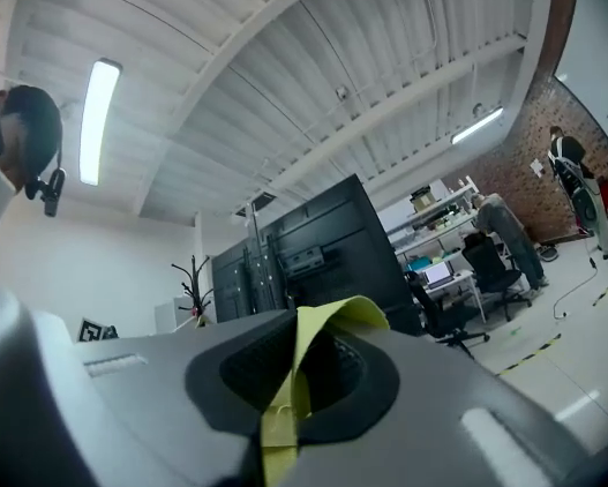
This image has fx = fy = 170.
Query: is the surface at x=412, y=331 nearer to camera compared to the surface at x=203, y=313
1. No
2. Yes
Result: 2
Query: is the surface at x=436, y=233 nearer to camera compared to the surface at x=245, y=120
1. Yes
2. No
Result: 2
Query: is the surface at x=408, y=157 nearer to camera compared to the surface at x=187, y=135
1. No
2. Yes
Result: 1
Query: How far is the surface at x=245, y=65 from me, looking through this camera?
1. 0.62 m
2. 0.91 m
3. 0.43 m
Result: 2
